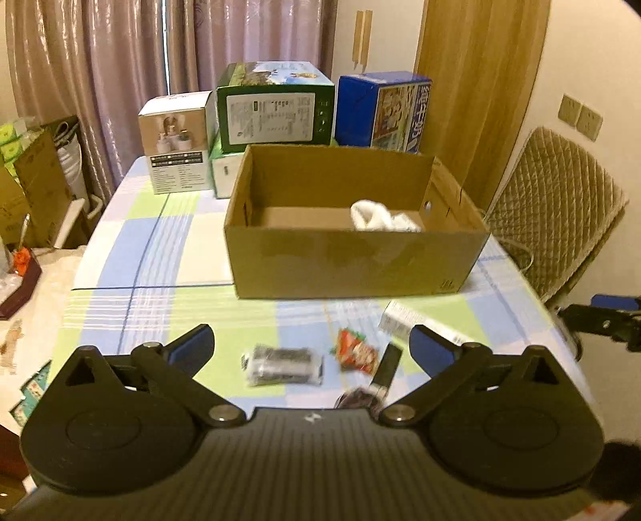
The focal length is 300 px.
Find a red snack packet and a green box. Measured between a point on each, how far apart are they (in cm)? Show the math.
Red snack packet: pixel (355, 353), depth ≈ 32.7 cm
Green box: pixel (268, 102), depth ≈ 45.8 cm
Difference across the image ≈ 39.2 cm
Depth difference = 45.8 − 32.7 = 13.1 cm
Distance = √(difference across the image² + depth difference²) = √(39.2² + 13.1²) = 41.3 cm
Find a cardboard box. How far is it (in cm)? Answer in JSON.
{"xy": [295, 243], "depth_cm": 33.7}
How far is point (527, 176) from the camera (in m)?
0.795
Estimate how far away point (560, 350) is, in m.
0.350
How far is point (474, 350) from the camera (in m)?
0.086
